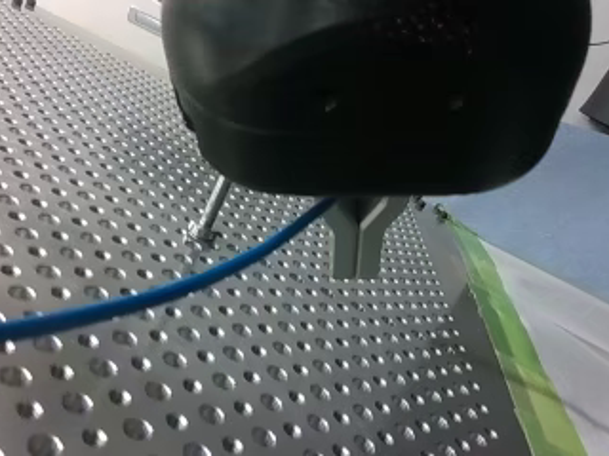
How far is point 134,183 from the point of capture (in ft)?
1.137

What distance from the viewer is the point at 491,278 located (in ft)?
1.751

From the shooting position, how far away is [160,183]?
1.208 ft

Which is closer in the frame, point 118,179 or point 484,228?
point 118,179

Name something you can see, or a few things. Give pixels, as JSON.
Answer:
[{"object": "blue cable", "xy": [136, 301]}]

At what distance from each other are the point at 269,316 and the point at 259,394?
0.061 meters

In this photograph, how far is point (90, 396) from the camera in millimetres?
181

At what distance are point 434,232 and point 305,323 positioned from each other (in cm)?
33.7

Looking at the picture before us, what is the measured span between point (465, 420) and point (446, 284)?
188 millimetres

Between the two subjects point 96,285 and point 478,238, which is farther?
point 478,238

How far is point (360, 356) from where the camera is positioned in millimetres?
285

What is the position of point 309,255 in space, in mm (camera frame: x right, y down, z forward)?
(3, 18, 374)

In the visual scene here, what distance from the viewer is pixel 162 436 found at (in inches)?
7.05

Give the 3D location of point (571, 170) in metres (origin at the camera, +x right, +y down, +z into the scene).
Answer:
(0.473, -0.103, 1.028)

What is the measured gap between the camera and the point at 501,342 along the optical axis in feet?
1.288

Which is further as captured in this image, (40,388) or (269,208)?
(269,208)

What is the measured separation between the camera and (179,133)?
0.482m

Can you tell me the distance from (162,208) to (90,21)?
2.882 ft
